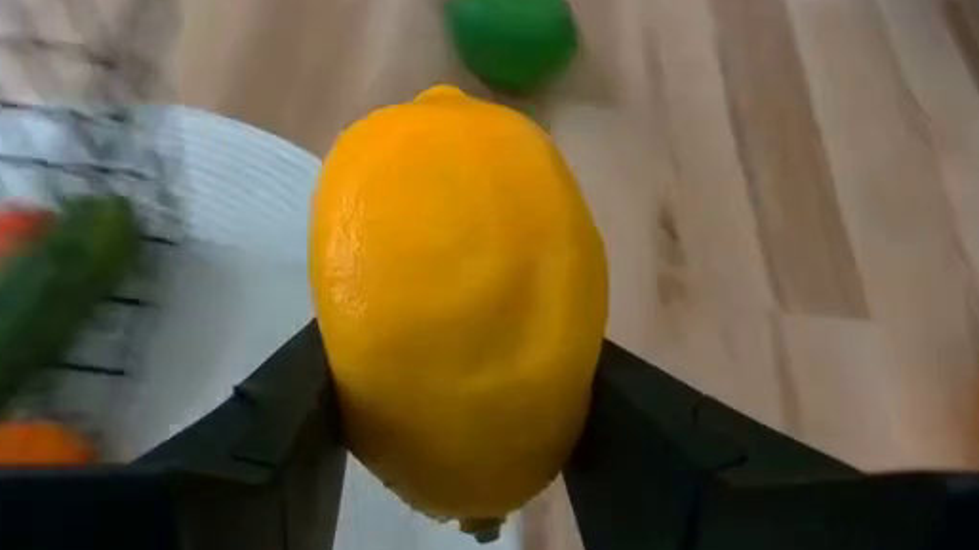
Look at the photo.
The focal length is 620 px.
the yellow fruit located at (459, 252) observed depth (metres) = 0.077
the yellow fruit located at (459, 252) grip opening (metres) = 0.039
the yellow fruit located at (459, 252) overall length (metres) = 0.060
